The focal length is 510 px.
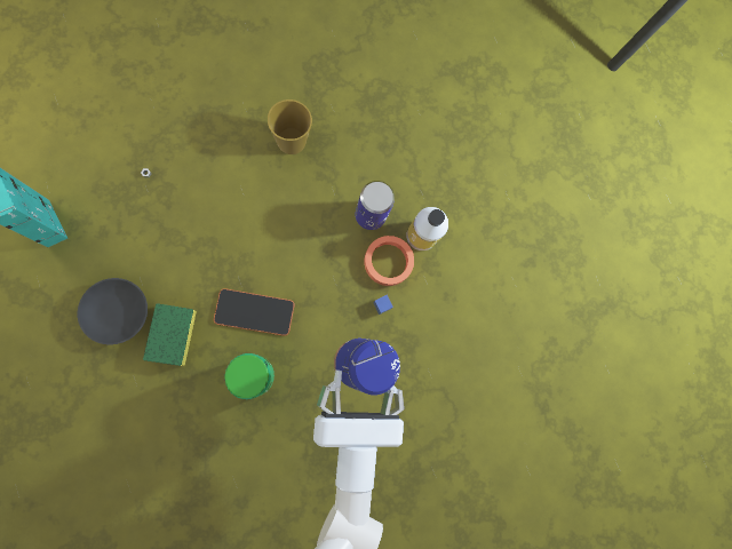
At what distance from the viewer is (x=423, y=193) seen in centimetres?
111.6

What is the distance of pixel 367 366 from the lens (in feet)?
2.533

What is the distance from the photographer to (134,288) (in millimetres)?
994

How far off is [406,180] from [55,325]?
758mm

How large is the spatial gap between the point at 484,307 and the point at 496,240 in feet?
0.489

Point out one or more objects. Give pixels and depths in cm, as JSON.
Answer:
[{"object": "can", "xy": [374, 205], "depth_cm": 97.1}, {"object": "cup", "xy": [289, 125], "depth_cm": 109.6}, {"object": "phone", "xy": [254, 312], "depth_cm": 102.2}]

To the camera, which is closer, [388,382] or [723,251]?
[388,382]

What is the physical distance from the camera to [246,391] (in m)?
0.887

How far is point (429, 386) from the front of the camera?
40.94 inches

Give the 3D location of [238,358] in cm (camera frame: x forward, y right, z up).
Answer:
(89.6, -22.2, -14.6)

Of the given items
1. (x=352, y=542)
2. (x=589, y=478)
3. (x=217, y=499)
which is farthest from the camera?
(x=589, y=478)

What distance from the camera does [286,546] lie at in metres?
0.956

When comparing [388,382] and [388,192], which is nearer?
[388,382]

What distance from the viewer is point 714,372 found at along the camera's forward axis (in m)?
1.111

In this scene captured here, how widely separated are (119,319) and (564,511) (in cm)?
95.2

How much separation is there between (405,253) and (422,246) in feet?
0.129

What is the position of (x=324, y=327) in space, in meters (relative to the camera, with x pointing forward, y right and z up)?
(1.039, -0.084, -0.107)

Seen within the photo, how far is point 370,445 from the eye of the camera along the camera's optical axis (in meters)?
0.797
